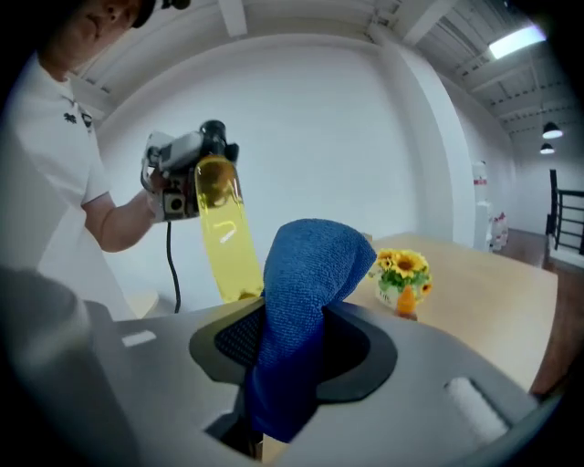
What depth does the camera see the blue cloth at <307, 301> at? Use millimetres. 71 millimetres, roughly.
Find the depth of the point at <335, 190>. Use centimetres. The depth is 85.3 centimetres.
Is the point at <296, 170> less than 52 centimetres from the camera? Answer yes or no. No
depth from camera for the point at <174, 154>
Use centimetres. Maybe 10.8 centimetres.
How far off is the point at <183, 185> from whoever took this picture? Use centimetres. The depth is 16.5 centimetres.
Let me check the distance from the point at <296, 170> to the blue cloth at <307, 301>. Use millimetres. Around 861 millimetres, point to point.
